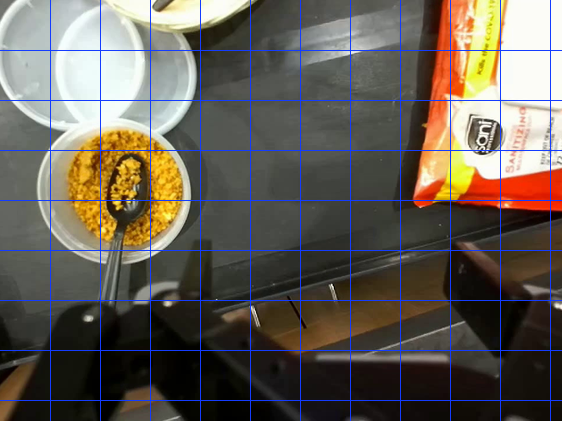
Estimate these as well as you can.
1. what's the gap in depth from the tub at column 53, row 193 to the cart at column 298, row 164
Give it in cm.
6
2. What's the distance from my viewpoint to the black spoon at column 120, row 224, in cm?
35
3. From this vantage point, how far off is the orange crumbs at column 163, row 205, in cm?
36
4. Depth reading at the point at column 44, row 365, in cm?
9
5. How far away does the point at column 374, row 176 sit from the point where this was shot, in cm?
41
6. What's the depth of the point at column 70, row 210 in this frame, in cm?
35
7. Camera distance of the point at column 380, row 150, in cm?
41
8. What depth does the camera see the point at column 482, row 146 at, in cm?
38
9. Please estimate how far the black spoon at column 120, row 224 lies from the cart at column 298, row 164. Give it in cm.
17
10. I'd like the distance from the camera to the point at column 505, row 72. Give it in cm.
37
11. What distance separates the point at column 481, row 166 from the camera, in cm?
38
